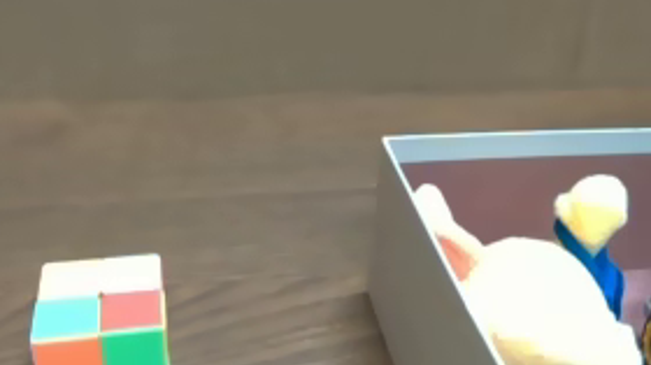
| the spot at pixel (468, 196) camera range | 38.2 cm |
| depth at the spot at pixel (494, 261) | 30.9 cm |
| the spot at pixel (173, 124) depth | 56.6 cm |
| the spot at pixel (531, 335) compared to the spot at pixel (254, 249), nearer | the spot at pixel (531, 335) |
| dist the spot at pixel (468, 196) to the spot at pixel (173, 124) | 26.5 cm |
| the spot at pixel (96, 194) camera distance | 47.5 cm |
